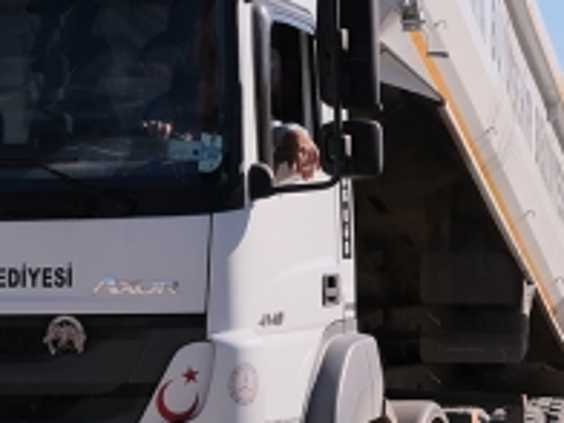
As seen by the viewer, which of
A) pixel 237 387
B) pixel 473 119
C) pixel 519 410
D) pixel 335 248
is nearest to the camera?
pixel 237 387

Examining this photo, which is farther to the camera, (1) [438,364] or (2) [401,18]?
(1) [438,364]

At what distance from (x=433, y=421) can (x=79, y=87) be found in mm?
2912

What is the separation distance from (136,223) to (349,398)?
4.19 feet

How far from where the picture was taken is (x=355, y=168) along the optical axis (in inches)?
262

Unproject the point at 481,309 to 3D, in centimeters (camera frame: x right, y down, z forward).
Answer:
(114, 56, 1068)

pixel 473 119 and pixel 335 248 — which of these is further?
pixel 473 119

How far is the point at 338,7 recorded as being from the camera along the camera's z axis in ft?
21.6

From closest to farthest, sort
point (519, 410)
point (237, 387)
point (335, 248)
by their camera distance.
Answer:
point (237, 387)
point (335, 248)
point (519, 410)

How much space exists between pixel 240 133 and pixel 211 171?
0.56ft

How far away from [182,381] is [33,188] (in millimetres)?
800

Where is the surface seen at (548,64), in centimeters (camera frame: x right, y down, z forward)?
(164, -90, 1166)

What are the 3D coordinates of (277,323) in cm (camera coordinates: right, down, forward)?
(-1, 38, 642)

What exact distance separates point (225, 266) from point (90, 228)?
45cm

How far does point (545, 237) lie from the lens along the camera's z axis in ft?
37.8

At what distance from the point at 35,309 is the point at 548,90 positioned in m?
6.27

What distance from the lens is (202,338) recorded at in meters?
6.04

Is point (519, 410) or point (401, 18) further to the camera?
point (519, 410)

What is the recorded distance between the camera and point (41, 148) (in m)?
6.20

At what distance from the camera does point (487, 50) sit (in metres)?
9.50

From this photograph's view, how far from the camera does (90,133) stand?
621cm

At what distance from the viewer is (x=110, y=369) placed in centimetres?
604

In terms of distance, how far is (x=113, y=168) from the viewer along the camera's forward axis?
6.16 metres
